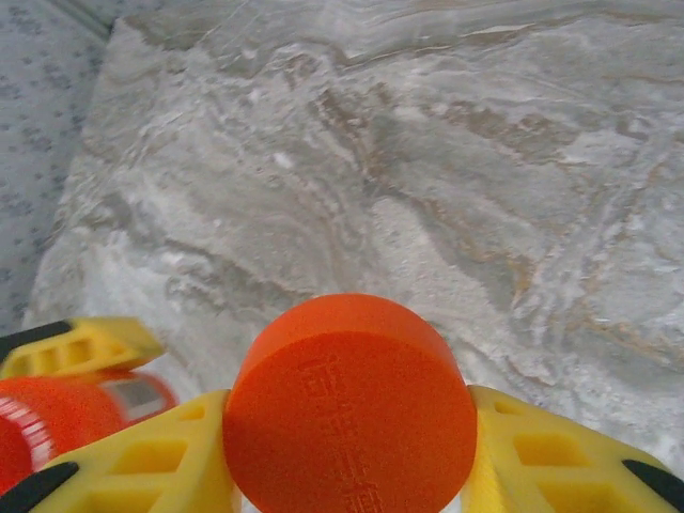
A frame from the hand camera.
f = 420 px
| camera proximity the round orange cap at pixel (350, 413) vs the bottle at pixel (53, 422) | The round orange cap. |
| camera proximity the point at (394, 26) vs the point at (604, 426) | The point at (604, 426). |
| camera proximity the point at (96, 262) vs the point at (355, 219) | The point at (355, 219). |
